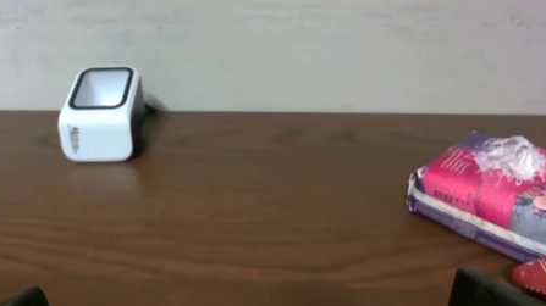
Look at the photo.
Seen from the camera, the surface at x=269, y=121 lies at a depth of 59.0 cm.
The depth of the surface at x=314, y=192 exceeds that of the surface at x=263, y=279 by 11.3 cm.
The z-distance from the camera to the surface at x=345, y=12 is 55.6 cm.
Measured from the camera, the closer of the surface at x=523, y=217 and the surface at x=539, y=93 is the surface at x=523, y=217.
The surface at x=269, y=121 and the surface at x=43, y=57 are 35.9 cm apart.
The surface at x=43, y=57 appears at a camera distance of 58.3 cm.
